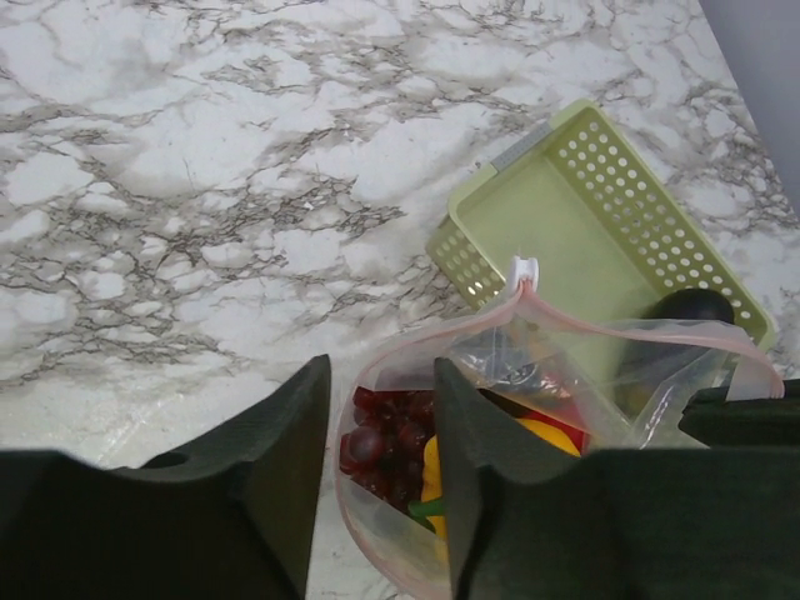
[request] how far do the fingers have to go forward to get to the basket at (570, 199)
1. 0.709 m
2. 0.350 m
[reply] 2
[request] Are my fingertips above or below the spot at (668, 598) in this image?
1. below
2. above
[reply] 2
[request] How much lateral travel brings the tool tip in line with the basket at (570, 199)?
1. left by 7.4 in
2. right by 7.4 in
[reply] 2
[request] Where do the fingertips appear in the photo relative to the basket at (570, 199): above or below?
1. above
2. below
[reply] 2
